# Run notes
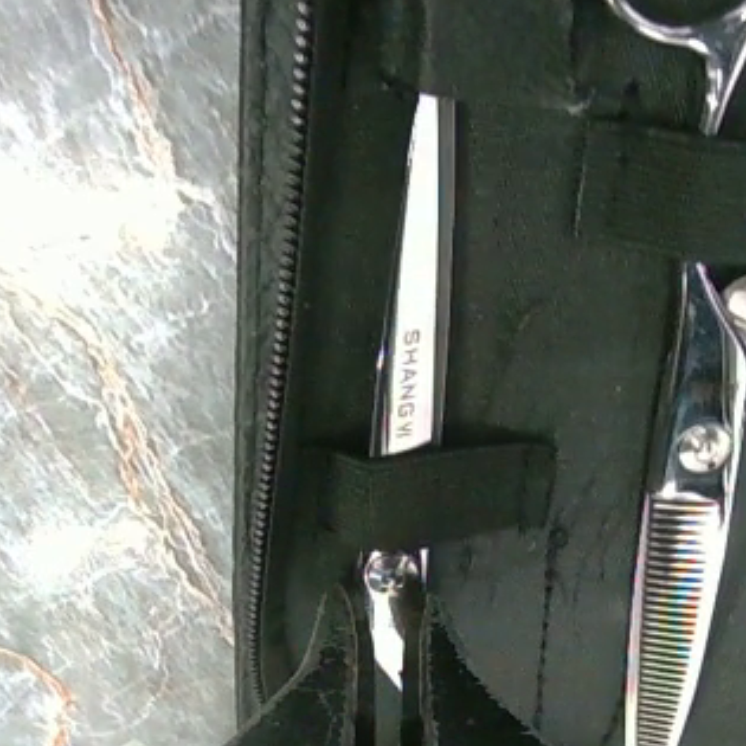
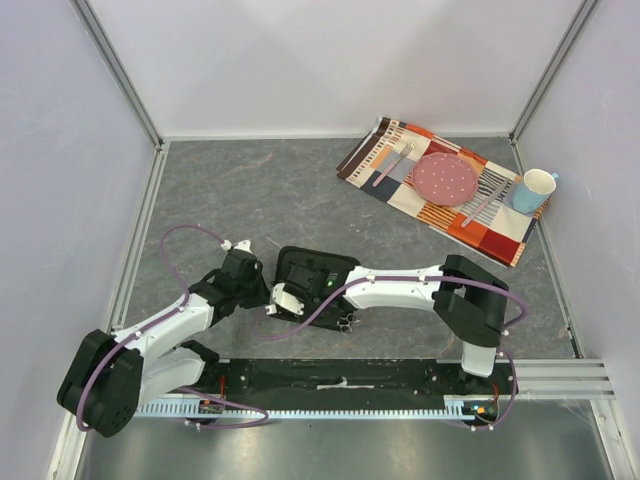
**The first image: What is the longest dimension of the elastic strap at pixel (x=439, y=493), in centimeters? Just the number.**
3.7

